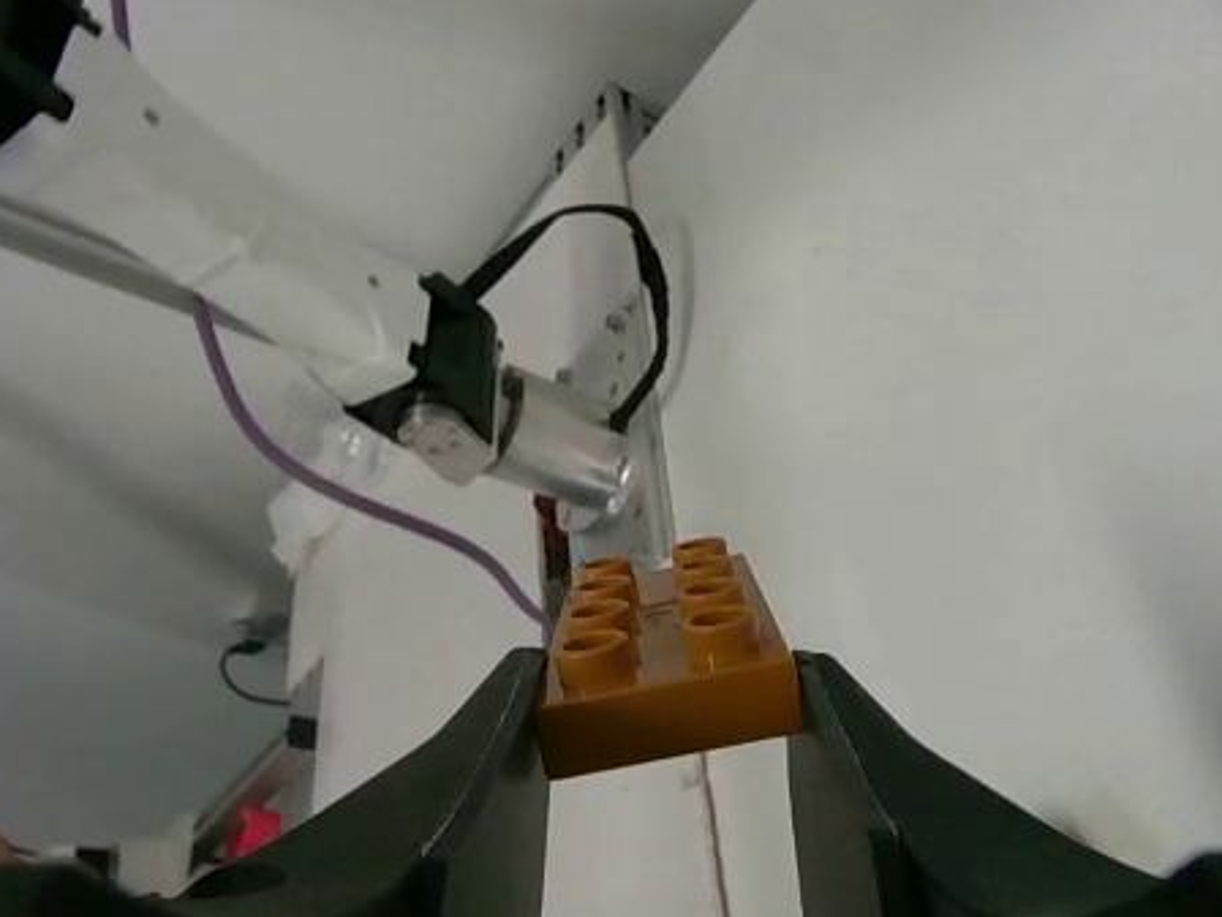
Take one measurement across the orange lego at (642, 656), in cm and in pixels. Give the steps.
Actual span ≈ 3.1 cm
Endpoints: (548, 675), (778, 631)
Span in pixels = √((778 − 548)² + (675 − 631)²) = 234 px
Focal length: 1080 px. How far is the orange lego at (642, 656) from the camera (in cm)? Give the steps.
Depth = focal length × actual span ÷ span in pixels = 1080 × 3.1 ÷ 234 = 14.3 cm
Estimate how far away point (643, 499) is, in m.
0.610
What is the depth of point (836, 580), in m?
0.474
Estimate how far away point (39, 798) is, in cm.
174.1
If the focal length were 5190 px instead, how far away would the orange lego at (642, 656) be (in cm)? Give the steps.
Depth = focal length × actual span ÷ span in pixels = 5190 × 3.1 ÷ 234 = 68.8 cm
